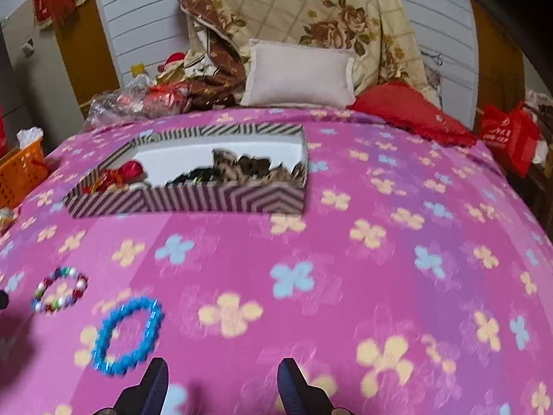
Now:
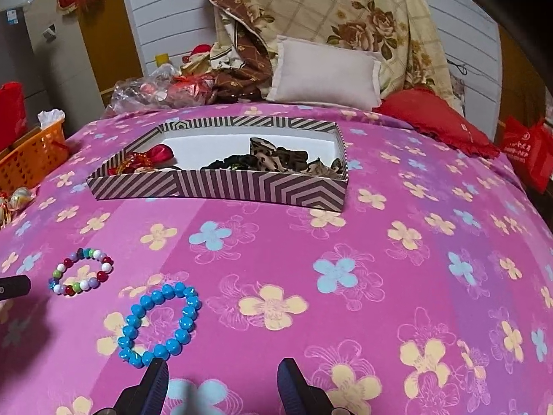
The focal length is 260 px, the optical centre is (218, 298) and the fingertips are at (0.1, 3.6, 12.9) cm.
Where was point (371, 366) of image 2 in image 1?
[326, 366]
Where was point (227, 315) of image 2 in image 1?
[187, 324]
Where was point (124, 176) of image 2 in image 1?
[96, 195]
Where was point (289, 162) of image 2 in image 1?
[252, 170]
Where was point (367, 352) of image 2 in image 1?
[322, 353]
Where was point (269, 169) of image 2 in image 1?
[230, 179]
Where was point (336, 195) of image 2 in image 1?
[295, 200]
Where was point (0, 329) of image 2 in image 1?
out of view
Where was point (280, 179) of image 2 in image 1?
[239, 189]
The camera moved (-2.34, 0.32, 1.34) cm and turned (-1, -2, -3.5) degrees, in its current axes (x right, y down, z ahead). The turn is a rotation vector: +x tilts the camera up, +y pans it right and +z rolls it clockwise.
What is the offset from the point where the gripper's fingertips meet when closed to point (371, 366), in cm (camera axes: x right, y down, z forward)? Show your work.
Match in image 1: (326, 366)
Lens distortion: too large to triangulate
Estimated depth: about 13.9 cm
Right of the camera: about 9.6 cm
Down from the camera: about 4.3 cm
Offset = (right, down, depth) - fingertips = (9.6, 4.3, 13.9) - (0.1, 3.6, 12.9) = (9.5, 0.7, 1.0) cm
Would the fingertips close on that exact spot? no
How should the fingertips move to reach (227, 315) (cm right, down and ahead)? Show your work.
Match in image 1: (187, 324)
Lens distortion: small
Corrected for the turn = (187, 324) rotated by (1, 2, 3.5) degrees = (195, 318)
Disparity in x = 195 - 227 = -32 px
Pixels from centre = 195 - 218 = -23 px
Depth = (focal length * move right - pixels from centre * move ahead) / disparity = (260 * (-2.34) - (-23) * 1.34) / (-32) = (-608.4 - (-30.82)) / (-32) = -577.58 / (-32) = 18.0 cm
Right of the camera = (x - centre x) * depth / focal length = (227 - 218) * 18.0 / 260 = 0.6 cm
Down from the camera = (y - centre y) * depth / focal length = (315 - 298) * 18.0 / 260 = 1.2 cm
Offset = (right, down, depth) - fingertips = (0.6, 1.2, 18.0) - (0.1, 3.6, 12.9) = (0.5, -2.4, 5.1) cm
Would the fingertips close on that exact spot? no
